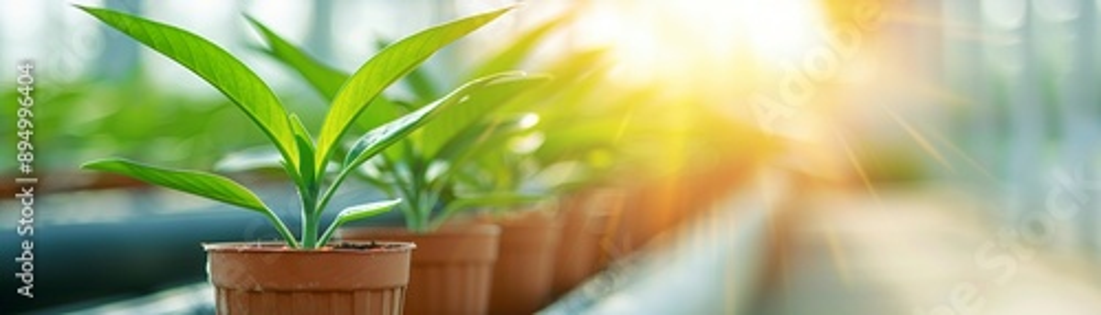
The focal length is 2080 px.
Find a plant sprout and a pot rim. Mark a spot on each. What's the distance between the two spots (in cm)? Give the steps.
Plant sprout: pixel (428, 144), depth: about 130.1 cm
Pot rim: pixel (285, 250), depth: about 98.7 cm
Offset across the image: about 7.2 cm
Depth offset = 130.1 - 98.7 = 31.4 cm
Distance = sqrt(offset across the image^2 + depth offset^2) = sqrt(7.2^2 + 31.4^2) = 32.2 cm
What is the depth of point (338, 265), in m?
0.991
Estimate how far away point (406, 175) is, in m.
1.323
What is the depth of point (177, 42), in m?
0.971
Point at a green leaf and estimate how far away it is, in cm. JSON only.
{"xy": [421, 117], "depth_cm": 97.7}
